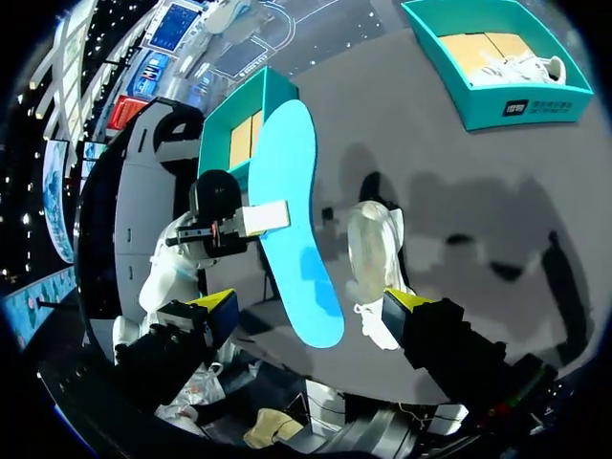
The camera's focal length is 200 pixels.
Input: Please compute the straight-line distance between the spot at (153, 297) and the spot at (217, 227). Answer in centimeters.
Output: 20.4 centimeters
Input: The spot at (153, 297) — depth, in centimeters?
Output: 24.2 centimeters
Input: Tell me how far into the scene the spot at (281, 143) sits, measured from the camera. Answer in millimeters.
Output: 184 millimeters
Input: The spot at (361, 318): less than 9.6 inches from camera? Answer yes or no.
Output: No
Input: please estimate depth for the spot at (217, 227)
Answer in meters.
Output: 0.202 meters
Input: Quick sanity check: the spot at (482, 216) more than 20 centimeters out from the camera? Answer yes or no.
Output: Yes
